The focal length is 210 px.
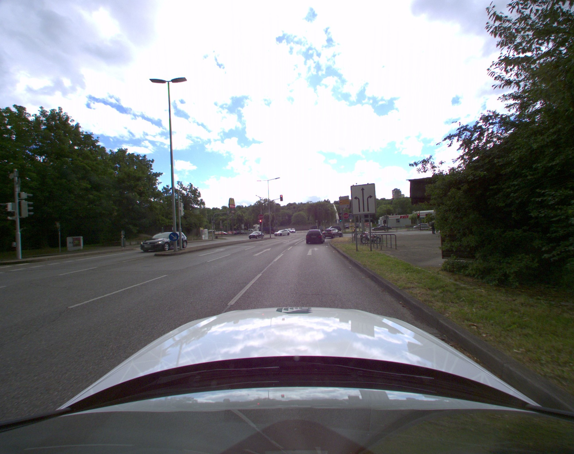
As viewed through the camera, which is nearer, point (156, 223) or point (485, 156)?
point (485, 156)

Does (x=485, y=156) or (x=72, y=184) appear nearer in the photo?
(x=485, y=156)

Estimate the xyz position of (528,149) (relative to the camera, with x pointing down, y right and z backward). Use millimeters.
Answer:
(-1472, 4640, -4191)

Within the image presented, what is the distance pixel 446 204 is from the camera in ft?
18.1

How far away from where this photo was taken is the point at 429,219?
221 inches

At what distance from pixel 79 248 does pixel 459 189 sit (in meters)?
32.9

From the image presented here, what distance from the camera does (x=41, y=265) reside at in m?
10.5

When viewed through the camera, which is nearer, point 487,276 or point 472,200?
point 487,276

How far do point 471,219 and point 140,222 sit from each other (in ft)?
110

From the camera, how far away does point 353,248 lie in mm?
12582

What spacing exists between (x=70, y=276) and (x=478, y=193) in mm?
13088

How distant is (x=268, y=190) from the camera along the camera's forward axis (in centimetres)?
4171

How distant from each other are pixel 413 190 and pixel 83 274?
491 inches

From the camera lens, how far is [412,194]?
7508 millimetres

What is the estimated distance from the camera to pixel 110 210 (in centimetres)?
2354

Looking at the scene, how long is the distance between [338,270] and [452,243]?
3.37 meters

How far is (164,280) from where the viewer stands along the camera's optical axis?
6561 millimetres

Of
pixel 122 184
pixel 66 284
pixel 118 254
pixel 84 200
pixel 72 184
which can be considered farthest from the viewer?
pixel 122 184

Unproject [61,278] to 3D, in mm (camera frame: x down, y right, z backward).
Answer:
(1784, -7867, -7357)

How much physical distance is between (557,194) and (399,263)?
13.4 ft

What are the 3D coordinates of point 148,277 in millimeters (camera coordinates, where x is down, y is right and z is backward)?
(1675, -4716, -7085)

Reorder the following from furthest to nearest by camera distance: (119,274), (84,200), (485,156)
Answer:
(84,200) > (119,274) > (485,156)

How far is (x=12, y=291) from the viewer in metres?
5.84
